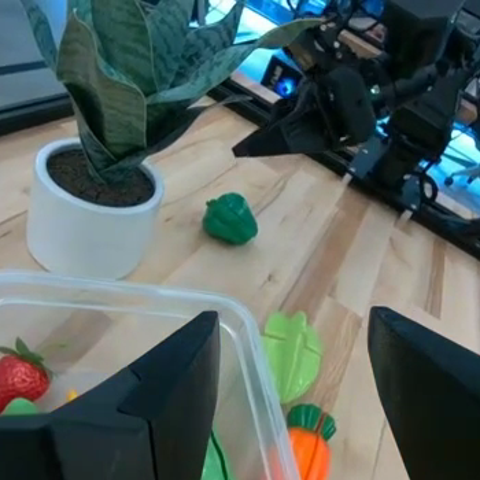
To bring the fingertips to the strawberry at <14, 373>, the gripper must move 14cm to the left, 9cm down and 11cm forward.
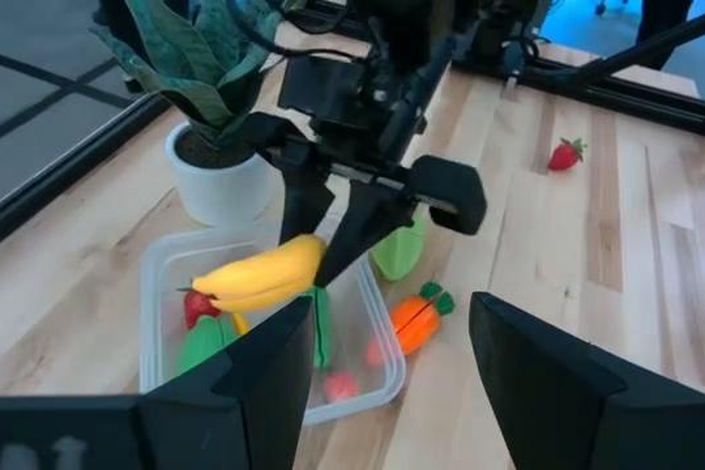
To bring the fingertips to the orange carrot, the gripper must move 4cm to the right, 13cm down and 21cm forward.
